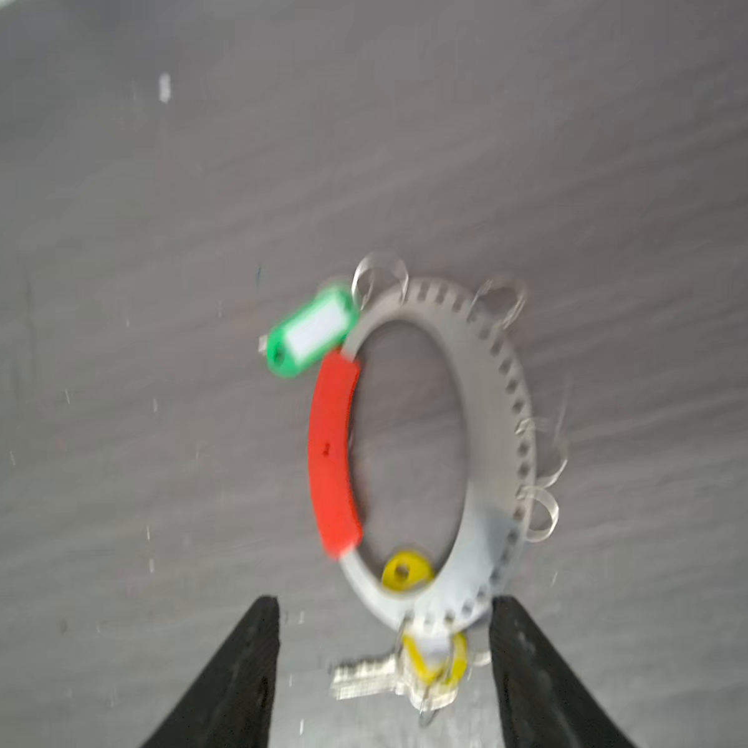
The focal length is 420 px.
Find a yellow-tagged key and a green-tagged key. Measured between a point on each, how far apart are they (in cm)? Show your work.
Yellow-tagged key: pixel (427, 661), depth ~ 16.9 cm
Green-tagged key: pixel (312, 334), depth ~ 19.5 cm
Gap across the image ~ 13.6 cm
Depth gap = 19.5 - 16.9 = 2.6 cm
Straight-line distance = sqrt(gap across the image**2 + depth gap**2) = sqrt(13.6**2 + 2.6**2) = 13.8 cm
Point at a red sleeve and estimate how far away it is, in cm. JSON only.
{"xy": [334, 454], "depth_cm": 18.0}
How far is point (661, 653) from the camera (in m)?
0.155
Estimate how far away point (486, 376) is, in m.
0.179
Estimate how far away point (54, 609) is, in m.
0.208
